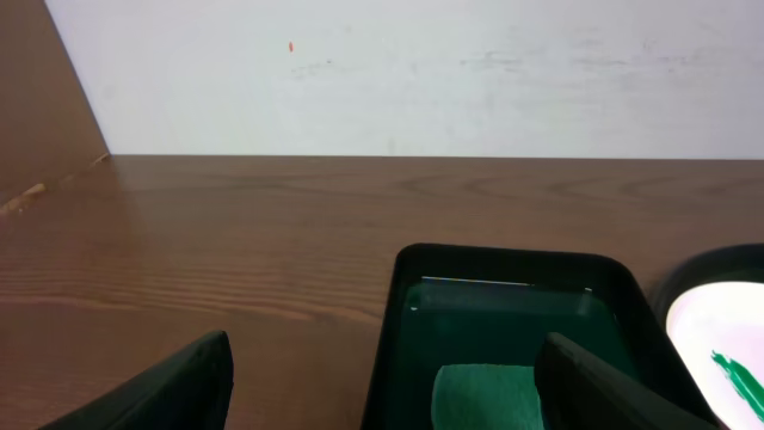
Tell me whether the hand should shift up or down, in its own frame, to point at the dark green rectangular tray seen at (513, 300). It's down.
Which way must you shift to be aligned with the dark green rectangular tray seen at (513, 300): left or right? Confirmed: right.
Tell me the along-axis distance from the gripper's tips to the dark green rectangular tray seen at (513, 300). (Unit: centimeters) Looks like 19 cm.
